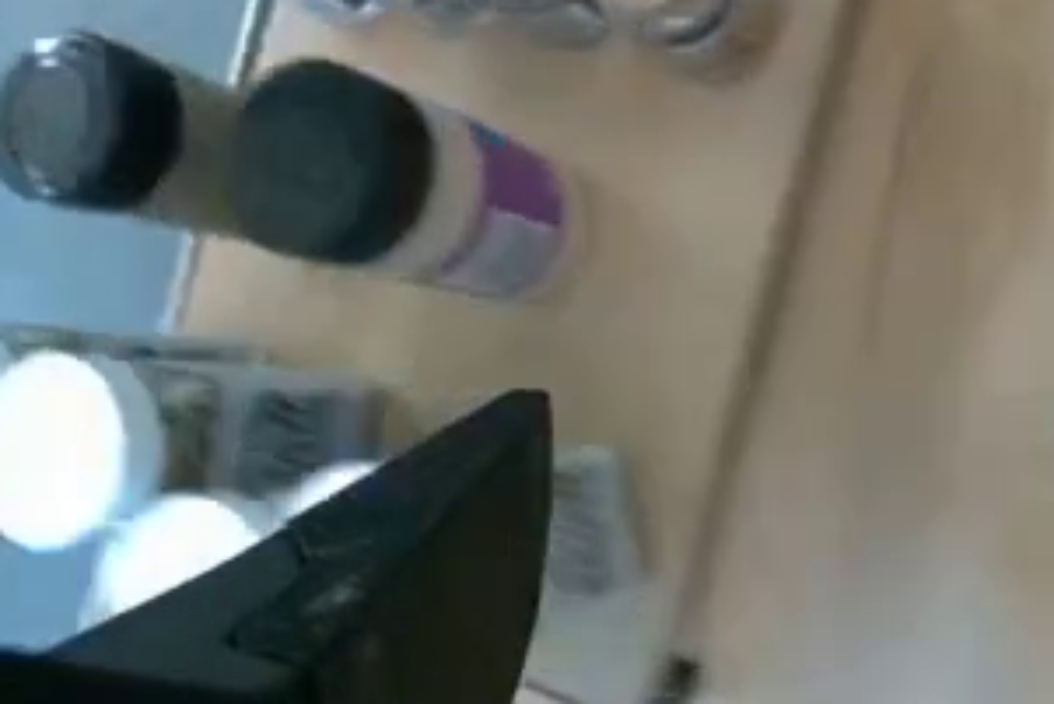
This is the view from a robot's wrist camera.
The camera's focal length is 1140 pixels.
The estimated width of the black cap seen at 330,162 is 0.044 meters.
